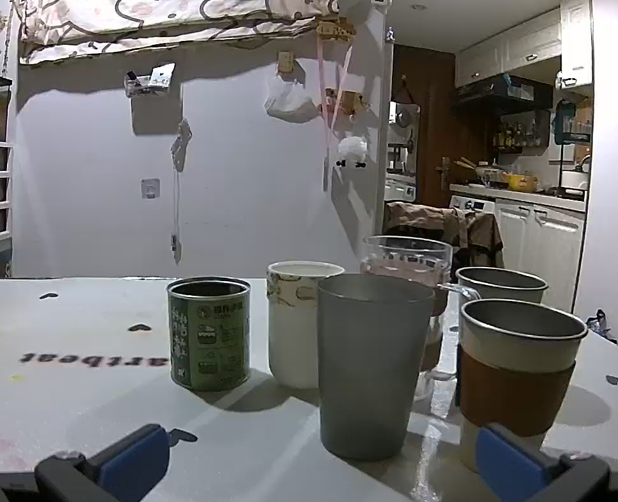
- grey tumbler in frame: Yep.
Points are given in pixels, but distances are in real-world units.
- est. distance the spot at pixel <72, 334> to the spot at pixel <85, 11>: 111 cm.
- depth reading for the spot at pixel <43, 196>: 126 cm.
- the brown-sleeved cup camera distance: 24 cm.
